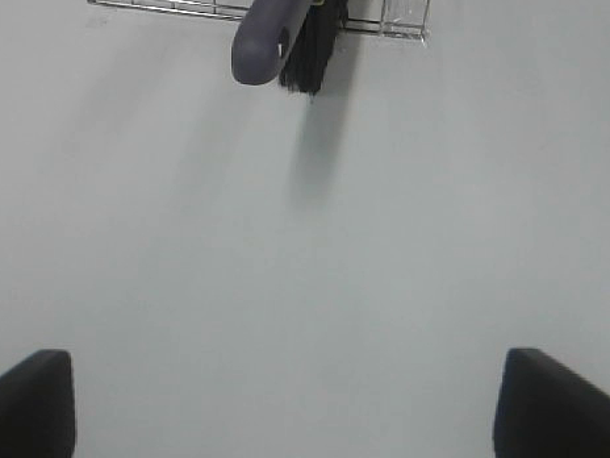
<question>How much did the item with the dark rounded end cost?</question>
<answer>The photo doesn't show what it cost, so I can't tell.</answer>
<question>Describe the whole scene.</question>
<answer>A mostly bare, pale grey surface fills the view. At the top edge there is part of a metal wire rack, with a dark purplish rounded object and something black with a bristly end next to it. Two dark gripper tips show at the bottom corners.</answer>
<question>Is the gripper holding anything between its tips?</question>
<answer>No, there is nothing between the gripper's tips.</answer>
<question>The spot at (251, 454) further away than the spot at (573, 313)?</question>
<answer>No</answer>
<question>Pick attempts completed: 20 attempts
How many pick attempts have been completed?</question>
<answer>20 attempts</answer>
